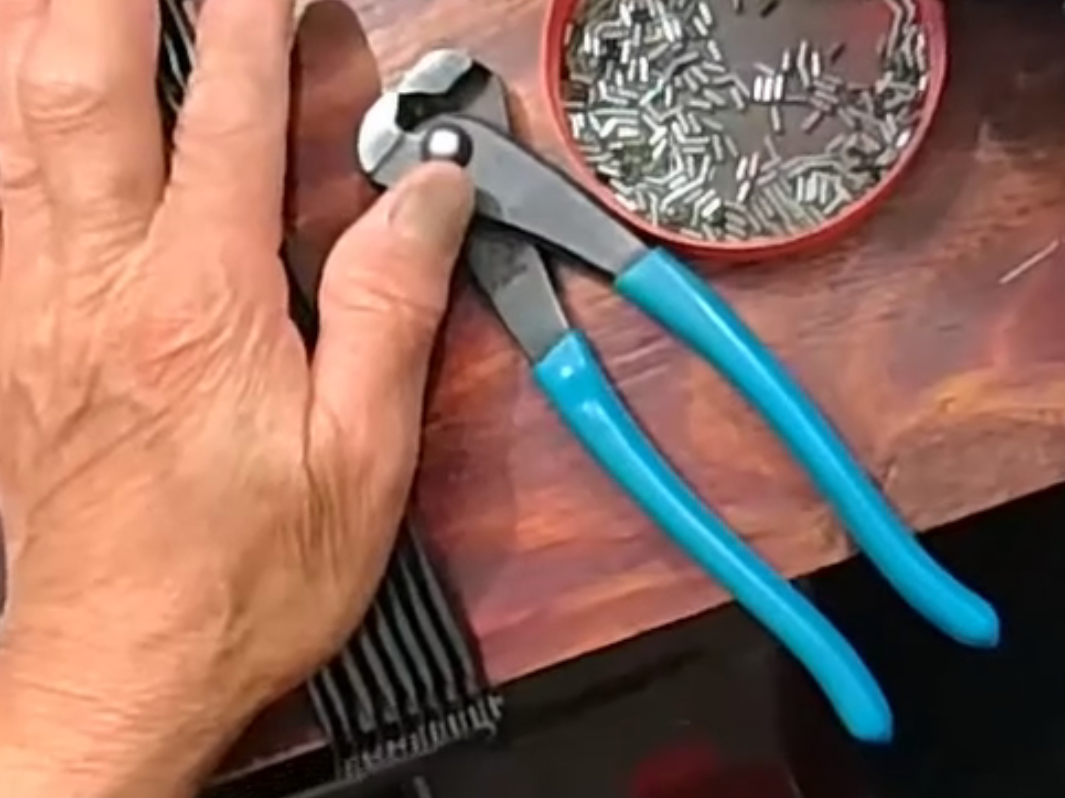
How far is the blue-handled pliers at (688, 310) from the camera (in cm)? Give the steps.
Edge pixels: (359, 124), (896, 725)
True span across the line of sight ≈ 16.5 cm
Apparent span = √((896 - 359)² + (725 - 124)²) = 806 px
Focal length ≈ 1330 px
Depth = focal length · true span / apparent span = 1330 · 16.5 / 806 = 27.2 cm
